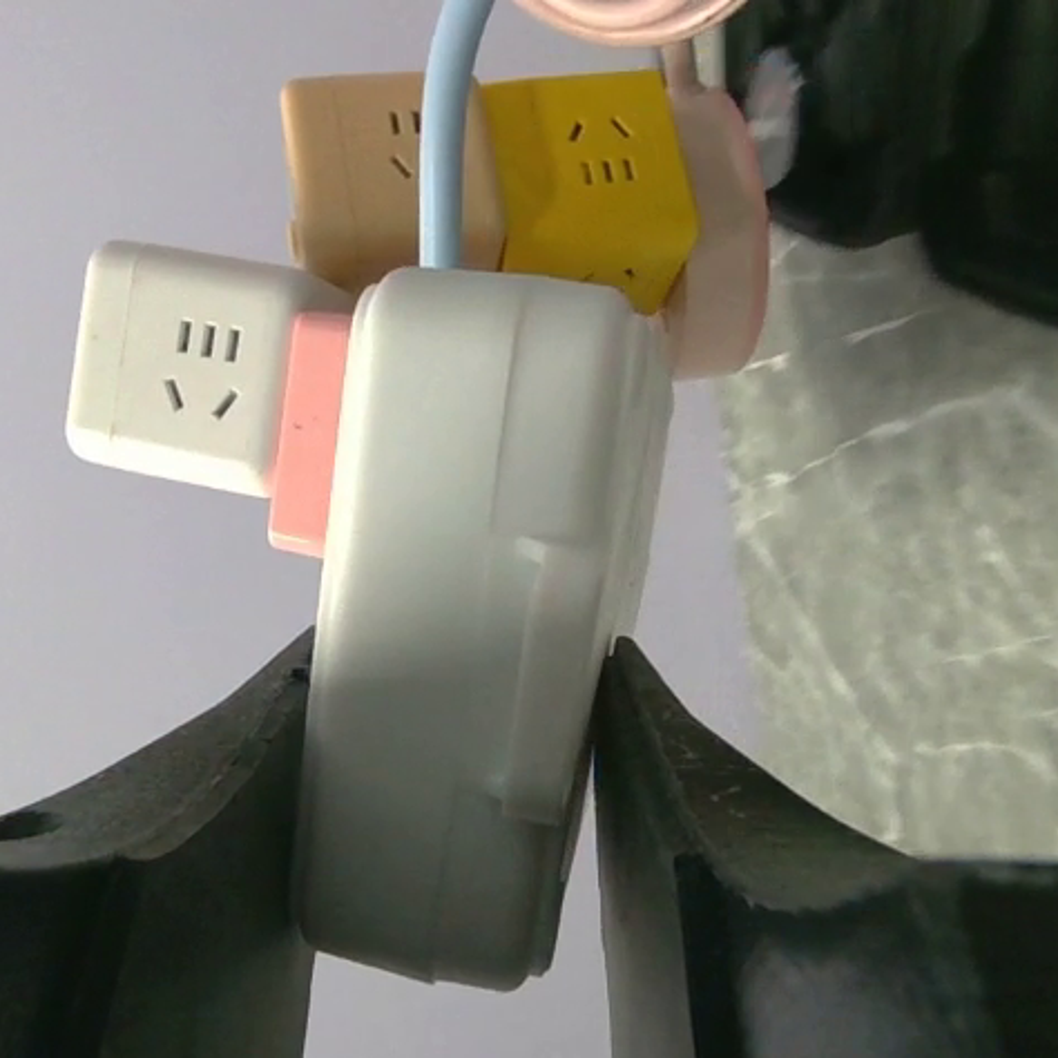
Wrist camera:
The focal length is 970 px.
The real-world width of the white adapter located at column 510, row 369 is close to 0.033 m.
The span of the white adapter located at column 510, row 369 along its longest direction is 0.079 m.
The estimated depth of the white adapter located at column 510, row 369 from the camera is 0.103 m.
